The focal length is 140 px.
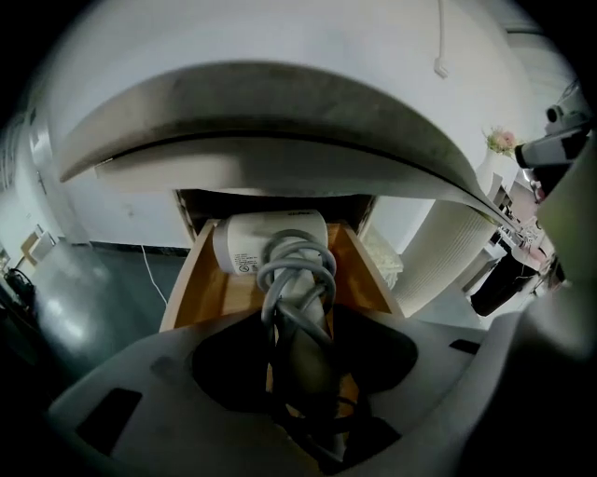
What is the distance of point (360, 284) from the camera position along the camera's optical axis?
0.165 meters

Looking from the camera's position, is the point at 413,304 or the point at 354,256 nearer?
the point at 354,256

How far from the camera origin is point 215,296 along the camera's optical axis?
0.175 meters

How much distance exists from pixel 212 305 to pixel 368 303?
7.80 inches

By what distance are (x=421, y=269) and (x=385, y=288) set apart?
554mm

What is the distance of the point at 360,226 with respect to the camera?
0.204m

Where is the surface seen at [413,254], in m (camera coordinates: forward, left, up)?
(0.522, -0.494, -0.076)

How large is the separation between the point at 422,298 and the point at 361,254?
67.0 cm

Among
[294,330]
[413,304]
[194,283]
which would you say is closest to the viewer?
[294,330]

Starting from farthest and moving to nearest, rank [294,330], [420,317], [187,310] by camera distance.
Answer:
[420,317]
[187,310]
[294,330]

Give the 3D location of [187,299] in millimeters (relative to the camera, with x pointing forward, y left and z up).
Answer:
(107, 109, -59)

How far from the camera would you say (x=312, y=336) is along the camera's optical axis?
0.067 meters

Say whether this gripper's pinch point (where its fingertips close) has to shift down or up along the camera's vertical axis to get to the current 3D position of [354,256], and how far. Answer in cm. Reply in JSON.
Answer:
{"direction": "up", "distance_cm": 2.8}

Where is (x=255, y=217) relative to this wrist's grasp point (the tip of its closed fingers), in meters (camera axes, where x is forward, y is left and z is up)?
(0.008, 0.048, 0.071)

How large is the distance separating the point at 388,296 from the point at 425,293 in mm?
637

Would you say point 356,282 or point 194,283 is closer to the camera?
point 194,283

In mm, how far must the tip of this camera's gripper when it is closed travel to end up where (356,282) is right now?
90

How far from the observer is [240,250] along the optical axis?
0.115 metres

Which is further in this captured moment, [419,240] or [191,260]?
[419,240]

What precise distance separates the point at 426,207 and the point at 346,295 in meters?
0.570

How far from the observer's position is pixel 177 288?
0.345ft

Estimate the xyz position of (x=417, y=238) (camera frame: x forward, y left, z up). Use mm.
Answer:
(518, -511, -2)

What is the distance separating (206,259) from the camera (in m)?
0.158

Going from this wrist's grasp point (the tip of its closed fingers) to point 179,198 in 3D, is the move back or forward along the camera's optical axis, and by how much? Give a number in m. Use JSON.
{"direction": "forward", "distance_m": 0.025}

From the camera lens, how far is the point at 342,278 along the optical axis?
20.9 centimetres

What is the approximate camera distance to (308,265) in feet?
0.293

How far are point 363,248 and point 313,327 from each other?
0.444 ft
